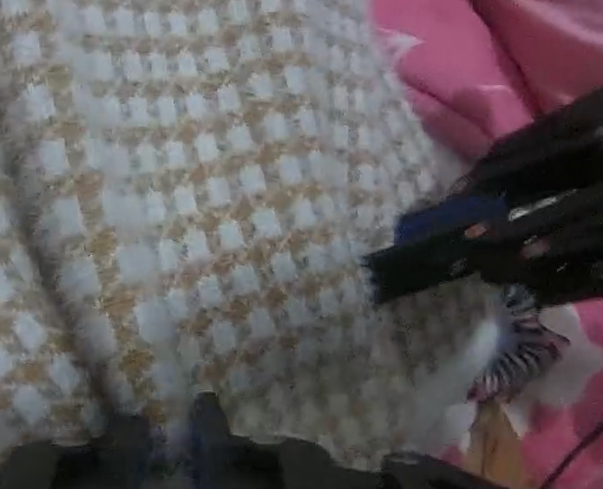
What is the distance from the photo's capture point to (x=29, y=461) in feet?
0.283

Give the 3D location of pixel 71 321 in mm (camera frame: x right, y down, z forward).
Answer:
(-47, 16, 127)

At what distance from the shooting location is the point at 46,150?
0.402 feet

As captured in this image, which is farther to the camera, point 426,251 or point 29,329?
point 426,251

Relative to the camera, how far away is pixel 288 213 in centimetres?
16.4

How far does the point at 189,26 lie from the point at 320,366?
94mm

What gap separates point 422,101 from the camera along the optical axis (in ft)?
0.916

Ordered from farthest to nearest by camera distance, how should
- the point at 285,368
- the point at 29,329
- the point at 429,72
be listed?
the point at 429,72 > the point at 285,368 > the point at 29,329

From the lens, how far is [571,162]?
19.9 centimetres

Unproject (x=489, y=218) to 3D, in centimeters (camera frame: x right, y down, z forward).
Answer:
(5.5, -0.7, 18.1)

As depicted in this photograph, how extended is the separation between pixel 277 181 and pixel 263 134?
1.3 centimetres

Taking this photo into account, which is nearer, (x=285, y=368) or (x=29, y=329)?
(x=29, y=329)

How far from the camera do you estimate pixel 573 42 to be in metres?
0.360

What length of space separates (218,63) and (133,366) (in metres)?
0.080

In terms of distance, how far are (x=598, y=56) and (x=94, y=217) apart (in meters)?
0.344

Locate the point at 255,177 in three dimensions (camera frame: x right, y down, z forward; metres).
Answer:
(-0.011, -0.017, 0.161)

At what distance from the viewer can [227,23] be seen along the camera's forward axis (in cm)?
16.4

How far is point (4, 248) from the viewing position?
0.399 ft

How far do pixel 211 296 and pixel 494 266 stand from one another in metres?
0.076

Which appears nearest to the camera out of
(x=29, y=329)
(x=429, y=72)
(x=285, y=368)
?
(x=29, y=329)

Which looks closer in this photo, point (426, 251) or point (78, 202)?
point (78, 202)

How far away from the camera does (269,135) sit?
16.5cm

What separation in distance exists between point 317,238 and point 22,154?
0.077 m
